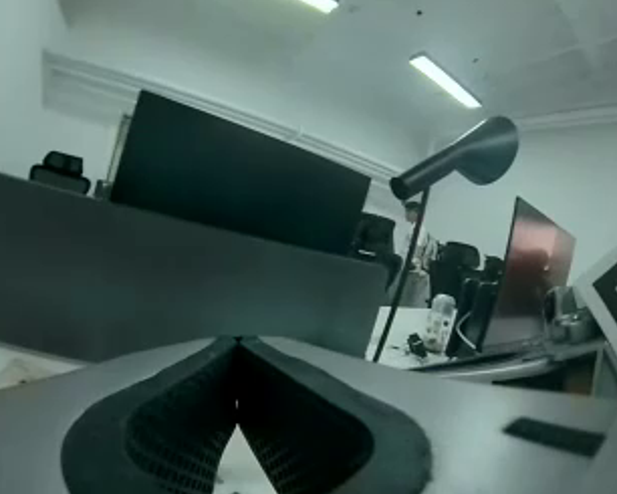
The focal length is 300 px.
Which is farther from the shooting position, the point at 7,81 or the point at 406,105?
the point at 406,105

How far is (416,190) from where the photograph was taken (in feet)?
1.70

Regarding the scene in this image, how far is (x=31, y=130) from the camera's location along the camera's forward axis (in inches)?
80.16

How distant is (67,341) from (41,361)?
5.2 cm

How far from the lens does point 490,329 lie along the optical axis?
705mm

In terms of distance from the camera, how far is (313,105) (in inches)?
141.43

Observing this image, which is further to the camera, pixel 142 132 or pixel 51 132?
pixel 51 132

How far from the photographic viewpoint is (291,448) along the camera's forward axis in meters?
0.09

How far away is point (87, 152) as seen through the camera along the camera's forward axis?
8.544 ft

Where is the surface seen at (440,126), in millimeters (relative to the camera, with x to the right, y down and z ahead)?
(2177, -1834, 4595)

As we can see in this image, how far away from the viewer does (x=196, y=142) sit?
0.53 m

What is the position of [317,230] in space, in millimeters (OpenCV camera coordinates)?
(23, -38, 751)

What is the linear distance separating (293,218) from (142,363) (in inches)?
24.72

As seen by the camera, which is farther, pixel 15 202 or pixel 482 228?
pixel 482 228

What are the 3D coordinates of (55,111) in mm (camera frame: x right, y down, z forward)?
(-2666, -1380, 2295)

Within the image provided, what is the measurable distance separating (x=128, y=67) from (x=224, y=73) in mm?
1094

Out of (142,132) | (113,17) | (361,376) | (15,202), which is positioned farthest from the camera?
(113,17)

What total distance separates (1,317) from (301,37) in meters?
3.95

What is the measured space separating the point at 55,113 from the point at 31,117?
1.332 feet

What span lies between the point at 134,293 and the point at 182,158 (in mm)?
278

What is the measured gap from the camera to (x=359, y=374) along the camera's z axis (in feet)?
0.30

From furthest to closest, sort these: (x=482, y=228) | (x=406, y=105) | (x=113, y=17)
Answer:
(x=406, y=105)
(x=482, y=228)
(x=113, y=17)

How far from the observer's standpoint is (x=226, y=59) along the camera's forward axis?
2937mm
